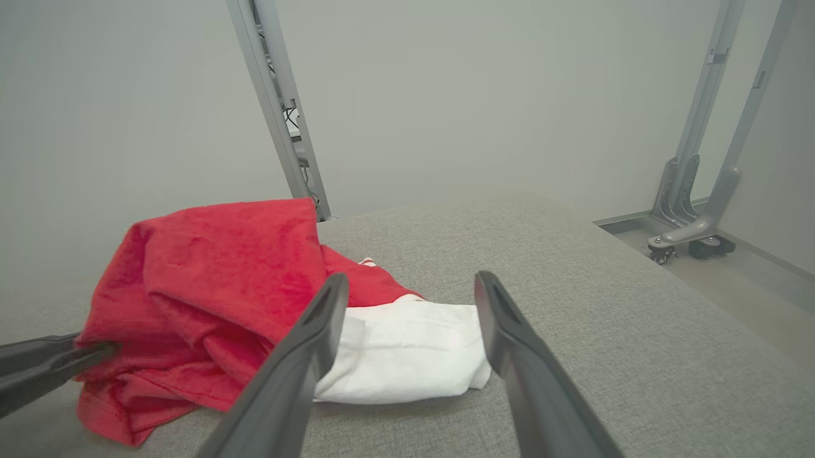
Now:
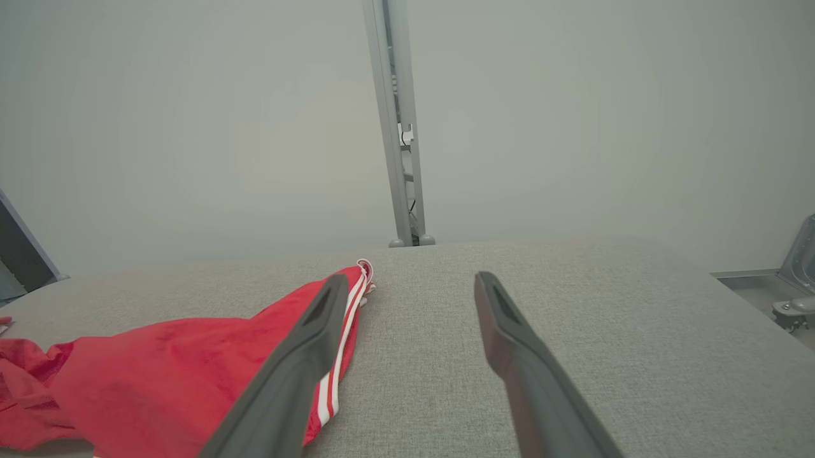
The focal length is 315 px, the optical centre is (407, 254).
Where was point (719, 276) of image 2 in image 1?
[602, 223]
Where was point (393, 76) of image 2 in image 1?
[265, 52]
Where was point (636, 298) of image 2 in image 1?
[507, 241]
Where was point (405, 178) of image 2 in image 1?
[299, 162]
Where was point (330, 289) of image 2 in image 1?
on the gripper
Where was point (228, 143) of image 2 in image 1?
[83, 141]
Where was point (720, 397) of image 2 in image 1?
[572, 312]
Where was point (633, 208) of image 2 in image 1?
[522, 170]
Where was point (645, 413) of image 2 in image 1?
hidden
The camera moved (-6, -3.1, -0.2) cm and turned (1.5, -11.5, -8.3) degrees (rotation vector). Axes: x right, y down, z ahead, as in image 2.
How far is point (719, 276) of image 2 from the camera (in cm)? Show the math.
Match in image 1: (602, 223)
Lens distortion: too large to triangulate
Depth ≈ 79.8 cm
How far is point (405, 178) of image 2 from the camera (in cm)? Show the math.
Match in image 1: (299, 162)
Lens distortion: small
Without the rotation = (299, 162) rotated by (-1.5, 11.5, 8.3) degrees = (379, 165)
Disparity in x = 379 − 405 = -26 px
Pixels from centre = 379 − 407 = -28 px
Depth = (focal length × move right − pixels from centre × move ahead) ÷ disparity = (315 × (-6) − (-28) × (-0.2)) ÷ (-26) = (-1890 − 5.6) ÷ (-26) = -1895.6 ÷ (-26) = 72.9 cm
